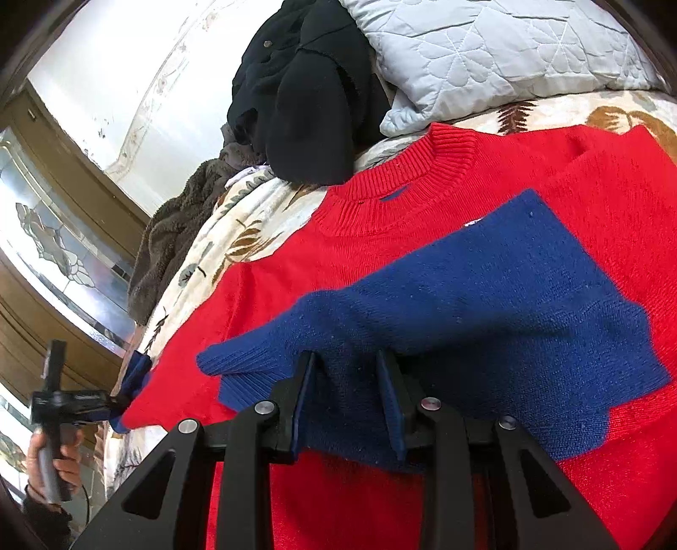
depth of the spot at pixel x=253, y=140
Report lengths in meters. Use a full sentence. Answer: The spot at pixel x=253, y=140 sits 0.39 m from the camera.
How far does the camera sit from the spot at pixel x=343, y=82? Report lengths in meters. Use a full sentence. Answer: From the viewpoint of this photo, the spot at pixel x=343, y=82 is 0.23 m away.
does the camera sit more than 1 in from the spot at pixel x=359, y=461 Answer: Yes.
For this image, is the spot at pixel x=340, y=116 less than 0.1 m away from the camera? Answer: No.
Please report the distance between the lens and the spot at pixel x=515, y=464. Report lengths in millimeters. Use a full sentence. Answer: In this image, the depth of the spot at pixel x=515, y=464 is roughly 46 mm.
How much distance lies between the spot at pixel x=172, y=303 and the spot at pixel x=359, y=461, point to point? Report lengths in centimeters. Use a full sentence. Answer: The Euclidean distance from the spot at pixel x=172, y=303 to the spot at pixel x=359, y=461 measures 51 cm.
